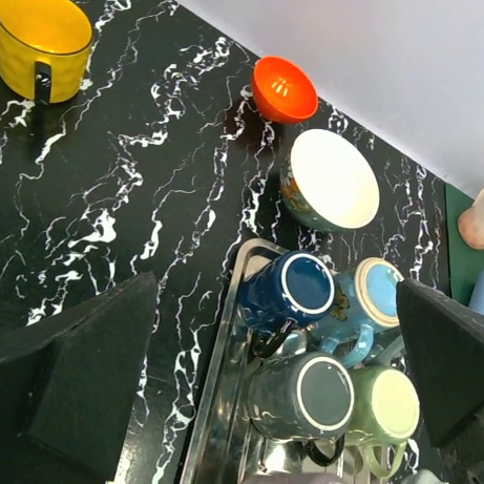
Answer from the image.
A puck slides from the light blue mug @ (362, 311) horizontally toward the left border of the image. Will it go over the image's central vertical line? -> yes
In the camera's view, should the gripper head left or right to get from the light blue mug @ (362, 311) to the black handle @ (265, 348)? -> left
